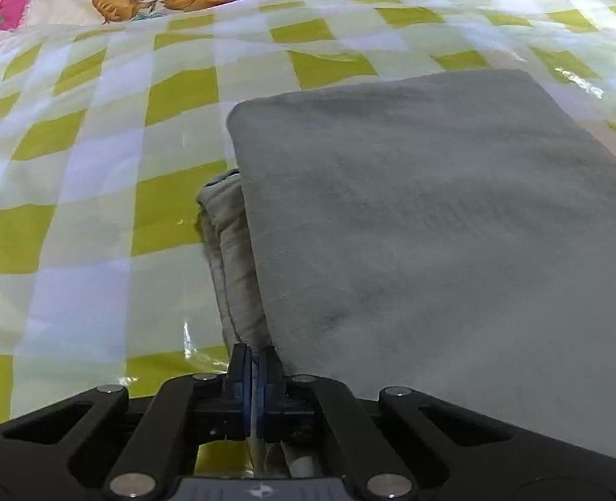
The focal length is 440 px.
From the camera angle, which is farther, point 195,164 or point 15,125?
point 15,125

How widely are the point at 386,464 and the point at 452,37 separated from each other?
1.217ft

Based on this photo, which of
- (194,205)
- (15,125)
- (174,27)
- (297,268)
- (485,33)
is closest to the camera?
(297,268)

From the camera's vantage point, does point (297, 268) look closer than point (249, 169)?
Yes

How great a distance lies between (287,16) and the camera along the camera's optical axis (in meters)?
0.412

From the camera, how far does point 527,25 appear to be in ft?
1.216

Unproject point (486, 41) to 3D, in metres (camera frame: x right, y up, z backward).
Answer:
(0.163, 0.183, -0.335)

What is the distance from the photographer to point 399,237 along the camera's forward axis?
15.9 centimetres

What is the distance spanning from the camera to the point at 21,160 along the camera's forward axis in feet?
0.868

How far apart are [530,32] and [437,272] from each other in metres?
0.352

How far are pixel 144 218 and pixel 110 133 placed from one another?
0.100m

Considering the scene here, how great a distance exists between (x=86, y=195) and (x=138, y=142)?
0.052m

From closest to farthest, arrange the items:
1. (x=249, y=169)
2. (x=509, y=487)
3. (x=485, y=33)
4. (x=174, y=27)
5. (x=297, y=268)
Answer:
(x=509, y=487) → (x=297, y=268) → (x=249, y=169) → (x=485, y=33) → (x=174, y=27)

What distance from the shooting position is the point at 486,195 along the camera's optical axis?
0.170m

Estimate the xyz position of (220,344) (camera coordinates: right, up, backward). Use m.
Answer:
(-0.034, -0.036, -0.165)

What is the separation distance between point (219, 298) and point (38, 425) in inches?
4.32

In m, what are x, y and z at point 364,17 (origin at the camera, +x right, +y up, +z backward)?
(0.060, 0.226, -0.383)

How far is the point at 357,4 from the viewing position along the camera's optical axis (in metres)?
0.420

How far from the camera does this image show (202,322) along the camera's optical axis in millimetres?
173

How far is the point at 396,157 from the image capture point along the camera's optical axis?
183 millimetres

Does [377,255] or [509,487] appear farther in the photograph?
[377,255]

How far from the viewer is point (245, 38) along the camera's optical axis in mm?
376

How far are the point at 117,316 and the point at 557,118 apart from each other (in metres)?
0.245
